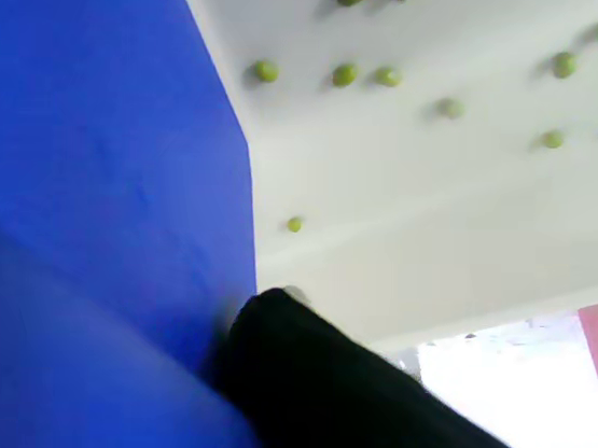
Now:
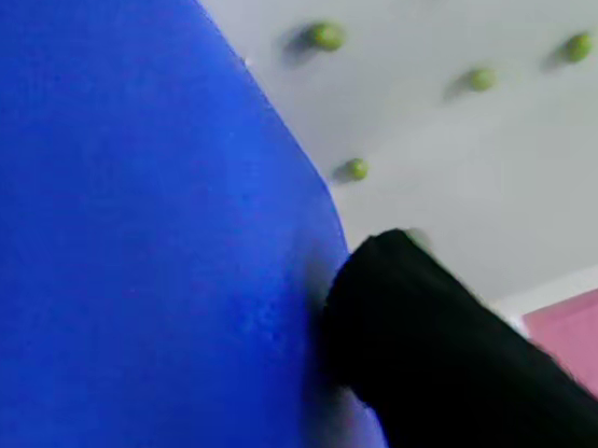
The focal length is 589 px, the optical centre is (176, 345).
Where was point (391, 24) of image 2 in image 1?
[505, 108]
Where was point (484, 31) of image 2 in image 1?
[570, 114]
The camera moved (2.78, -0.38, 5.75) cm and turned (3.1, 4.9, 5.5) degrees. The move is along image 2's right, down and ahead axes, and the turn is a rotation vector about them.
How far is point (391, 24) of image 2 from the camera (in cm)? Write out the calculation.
Same point in image 1: (505, 108)
Lens distortion: small
Corrected for the turn = (505, 108) rotated by (-3.1, -4.9, -5.5) degrees = (415, 127)
Parallax in y = 127 − 24 = 103 px
Pixels from centre = 127 − 345 = -218 px
Depth = (focal length × move down − pixels from centre × move ahead) ÷ parallax = (589 × (-0.38) − (-218) × 5.75) ÷ 103 = (-223.82 − (-1253.5)) ÷ 103 = 1029.68 ÷ 103 = 10.0 cm
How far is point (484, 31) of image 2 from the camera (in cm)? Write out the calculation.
Same point in image 1: (570, 114)
Lens distortion: small
Corrected for the turn = (570, 114) rotated by (-3.1, -4.9, -5.5) degrees = (474, 129)
Parallax in y = 129 − 31 = 98 px
Pixels from centre = 129 − 345 = -216 px
Depth = (focal length × move down − pixels from centre × move ahead) ÷ parallax = (589 × (-0.38) − (-216) × 5.75) ÷ 98 = (-223.82 − (-1242)) ÷ 98 = 1018.18 ÷ 98 = 10.4 cm
